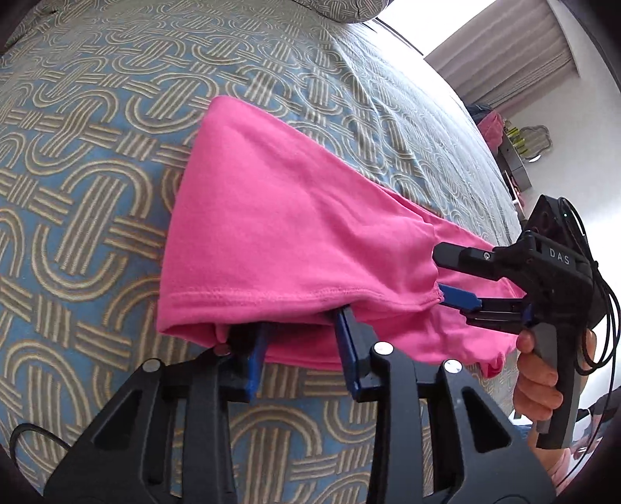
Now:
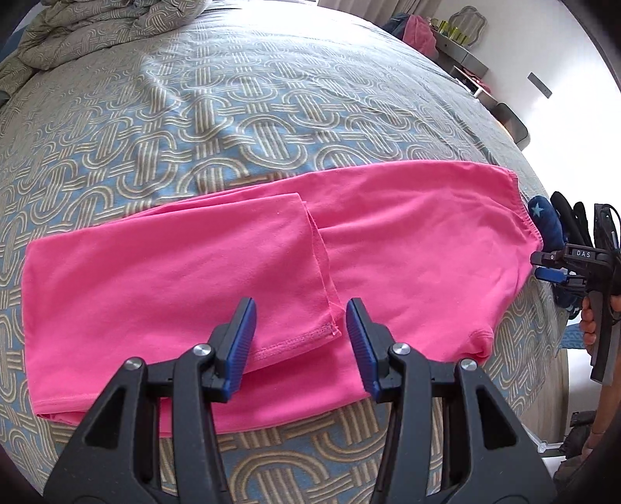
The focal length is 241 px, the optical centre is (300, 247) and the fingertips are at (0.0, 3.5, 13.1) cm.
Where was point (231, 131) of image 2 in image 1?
[417, 164]
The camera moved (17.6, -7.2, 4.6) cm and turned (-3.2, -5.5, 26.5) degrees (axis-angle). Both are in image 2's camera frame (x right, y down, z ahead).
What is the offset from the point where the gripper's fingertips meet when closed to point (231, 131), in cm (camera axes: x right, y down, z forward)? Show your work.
Match in image 1: (417, 164)
Lens distortion: too large to triangulate
Depth ~ 21.2 cm
Right of the camera ~ -6.8 cm
Down from the camera ~ -11.5 cm
Offset = (right, down, depth) - fingertips = (-6.8, -11.5, 21.2) - (0.0, 3.5, 13.1) = (-6.8, -15.0, 8.1) cm
Between the fingers? no
